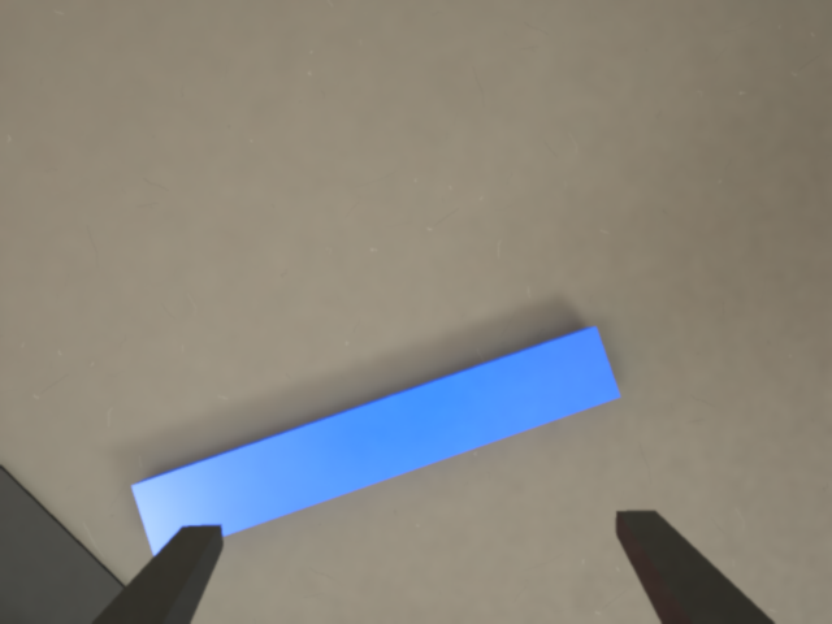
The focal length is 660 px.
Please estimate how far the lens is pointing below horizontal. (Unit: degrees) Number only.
86
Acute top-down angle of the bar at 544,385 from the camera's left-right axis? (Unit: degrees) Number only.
19
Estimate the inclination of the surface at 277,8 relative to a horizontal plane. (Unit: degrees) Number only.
0
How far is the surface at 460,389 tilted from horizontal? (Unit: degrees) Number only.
0
